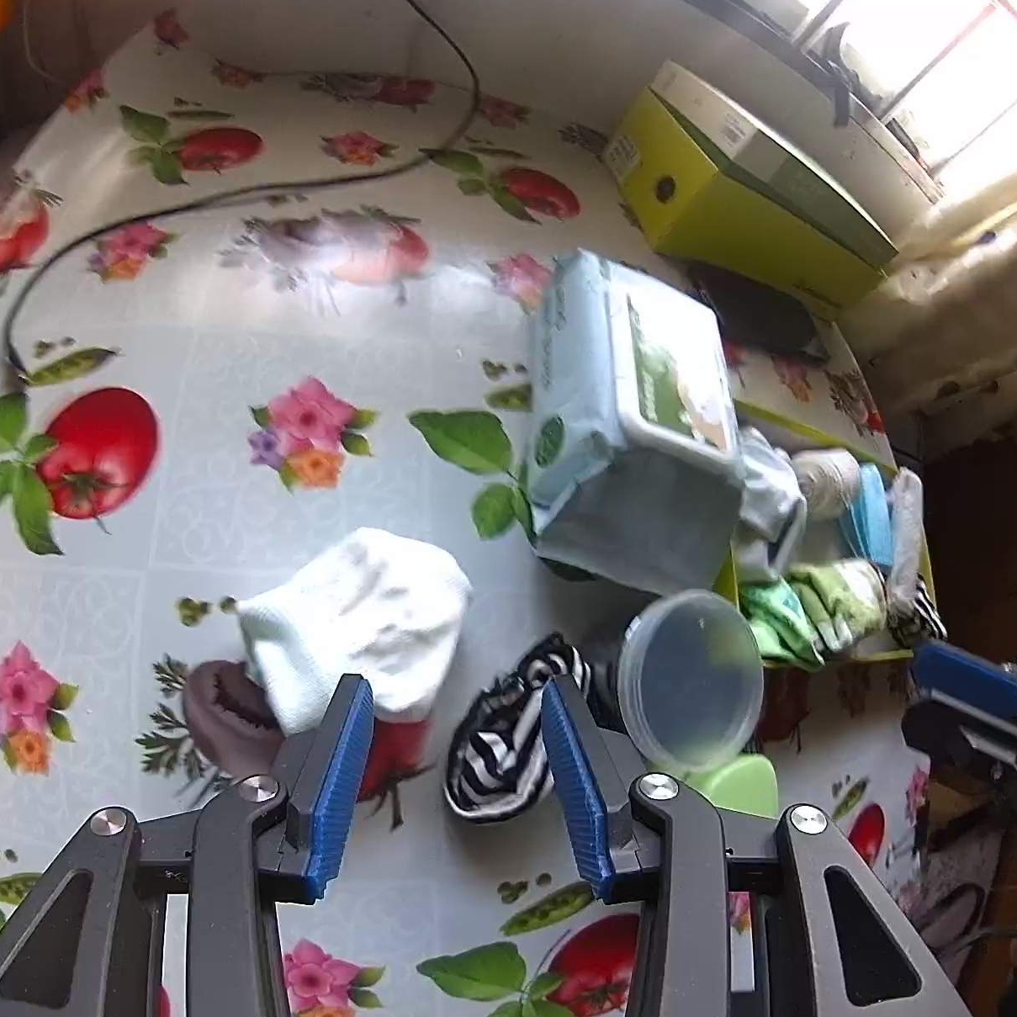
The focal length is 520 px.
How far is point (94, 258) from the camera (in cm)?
21.3
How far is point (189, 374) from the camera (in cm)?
21.5
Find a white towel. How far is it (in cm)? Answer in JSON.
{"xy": [378, 606], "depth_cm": 17.5}
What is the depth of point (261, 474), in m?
0.214
